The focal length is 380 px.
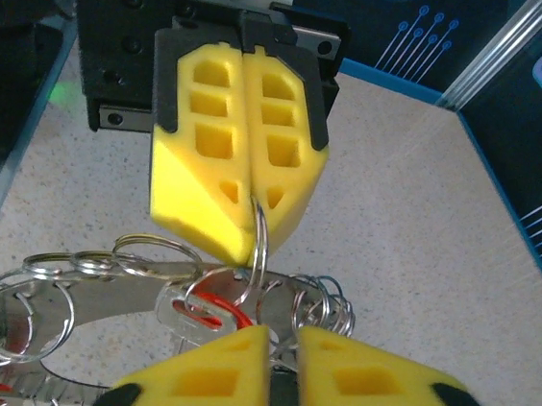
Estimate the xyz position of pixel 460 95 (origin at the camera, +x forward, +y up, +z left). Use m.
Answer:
(0.826, 0.240, -0.423)

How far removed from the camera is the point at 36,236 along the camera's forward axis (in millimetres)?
315

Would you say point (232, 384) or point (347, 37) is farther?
point (347, 37)

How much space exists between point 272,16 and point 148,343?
0.862ft

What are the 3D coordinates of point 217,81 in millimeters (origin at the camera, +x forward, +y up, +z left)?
(116, 37, 16)

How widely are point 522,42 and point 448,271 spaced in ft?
1.727

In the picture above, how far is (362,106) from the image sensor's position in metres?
0.654

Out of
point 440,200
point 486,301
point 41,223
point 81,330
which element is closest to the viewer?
point 81,330

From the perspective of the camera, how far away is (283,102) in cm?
11.5

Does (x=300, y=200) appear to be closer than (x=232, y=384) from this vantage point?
No

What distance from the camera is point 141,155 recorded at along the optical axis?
1.331 feet

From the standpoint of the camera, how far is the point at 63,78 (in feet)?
1.397

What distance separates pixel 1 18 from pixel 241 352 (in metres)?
0.357

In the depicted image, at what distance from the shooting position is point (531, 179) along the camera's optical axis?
2.161 feet

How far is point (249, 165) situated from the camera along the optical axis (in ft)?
0.336

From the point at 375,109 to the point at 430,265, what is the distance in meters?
0.308

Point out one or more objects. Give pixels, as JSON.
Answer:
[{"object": "key", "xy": [205, 311]}, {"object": "keyring", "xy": [68, 326]}]

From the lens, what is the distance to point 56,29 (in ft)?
1.498
